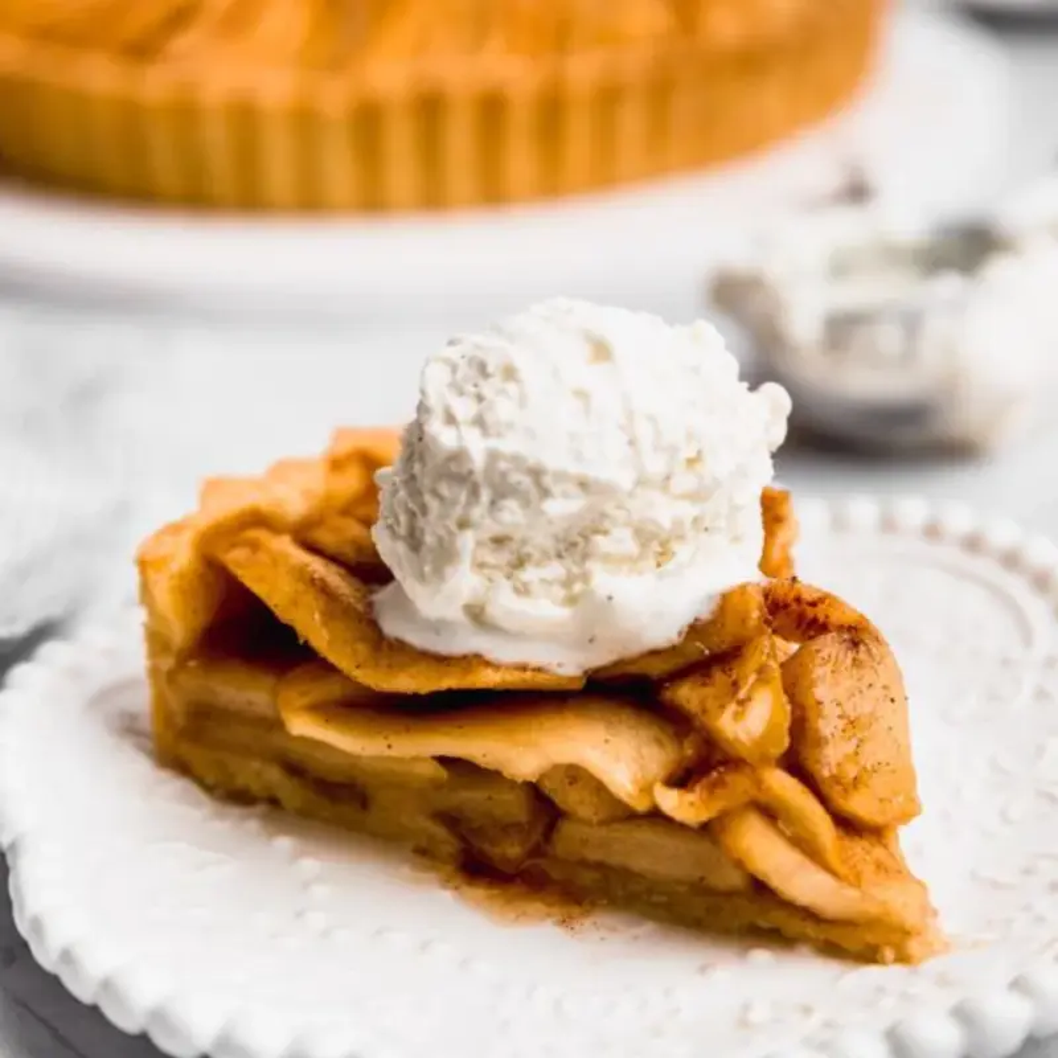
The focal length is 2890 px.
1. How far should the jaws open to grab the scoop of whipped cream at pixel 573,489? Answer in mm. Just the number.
61
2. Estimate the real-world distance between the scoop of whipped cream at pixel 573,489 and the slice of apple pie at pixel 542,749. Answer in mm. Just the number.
35
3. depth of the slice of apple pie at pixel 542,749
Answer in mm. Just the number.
383
